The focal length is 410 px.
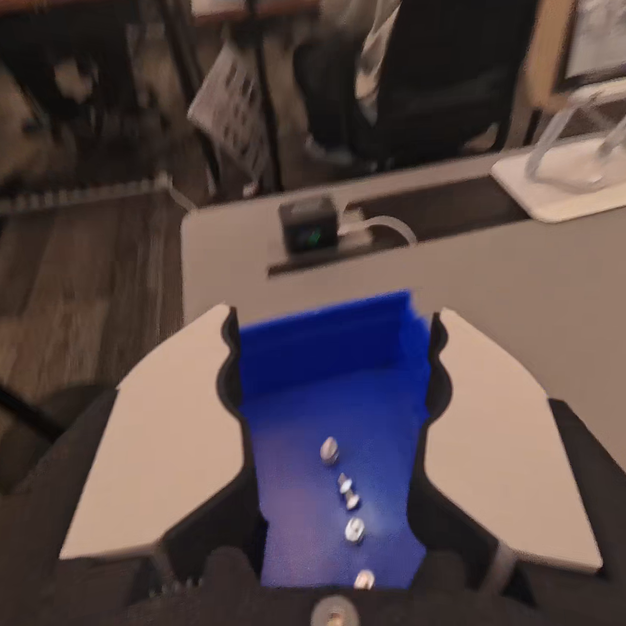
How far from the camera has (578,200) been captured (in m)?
0.59

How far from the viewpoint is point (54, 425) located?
112.1 cm

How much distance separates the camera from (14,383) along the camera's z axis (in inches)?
56.72

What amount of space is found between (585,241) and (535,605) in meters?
0.62

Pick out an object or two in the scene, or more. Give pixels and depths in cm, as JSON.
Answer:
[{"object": "open blue plastic bin", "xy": [326, 339], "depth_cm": 40.2}]

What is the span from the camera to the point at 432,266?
0.54m

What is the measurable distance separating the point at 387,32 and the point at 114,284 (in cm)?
131.2

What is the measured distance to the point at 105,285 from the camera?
1710 mm

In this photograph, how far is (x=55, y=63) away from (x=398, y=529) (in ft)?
8.44

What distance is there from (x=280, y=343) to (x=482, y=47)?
1202 mm

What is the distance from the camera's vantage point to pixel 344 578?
0.32 m

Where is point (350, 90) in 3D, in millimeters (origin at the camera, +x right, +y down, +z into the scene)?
(123, -681, 1316)

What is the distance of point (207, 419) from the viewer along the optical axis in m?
0.08

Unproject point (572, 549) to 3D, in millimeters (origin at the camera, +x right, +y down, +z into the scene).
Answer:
(39, 36, 57)

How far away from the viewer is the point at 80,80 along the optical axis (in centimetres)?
232.7
